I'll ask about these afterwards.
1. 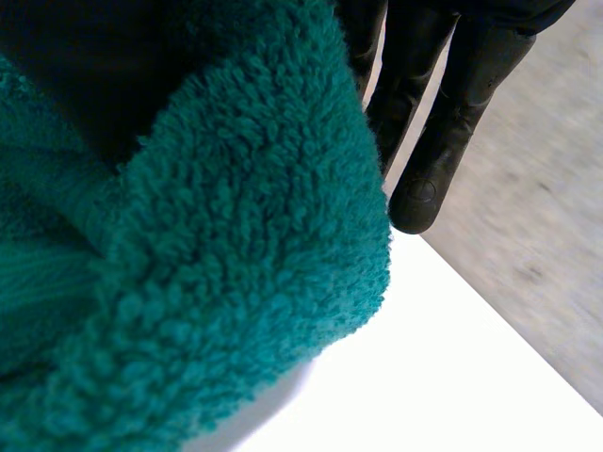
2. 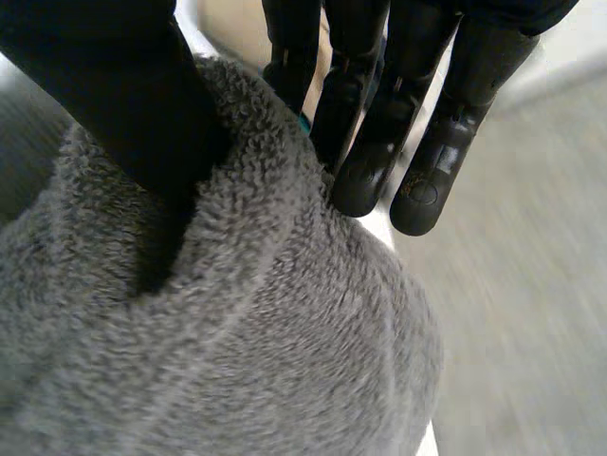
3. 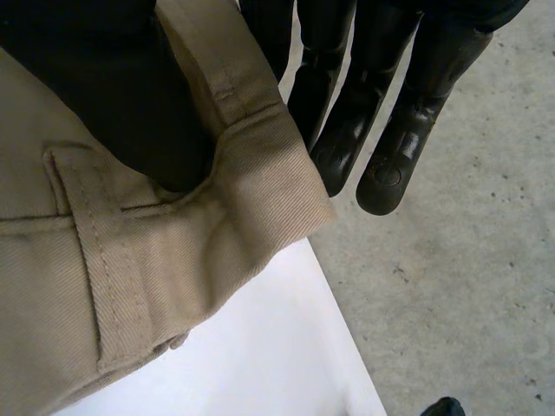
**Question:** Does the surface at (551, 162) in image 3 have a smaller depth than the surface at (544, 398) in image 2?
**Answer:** Yes

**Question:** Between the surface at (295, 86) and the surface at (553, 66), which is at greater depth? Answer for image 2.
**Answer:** The surface at (553, 66)

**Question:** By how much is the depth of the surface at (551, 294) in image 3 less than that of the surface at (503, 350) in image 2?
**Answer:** 14.1 cm

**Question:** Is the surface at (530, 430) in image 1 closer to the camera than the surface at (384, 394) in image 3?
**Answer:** Yes

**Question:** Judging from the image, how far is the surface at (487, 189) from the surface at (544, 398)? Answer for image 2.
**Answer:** Around 34.5 cm

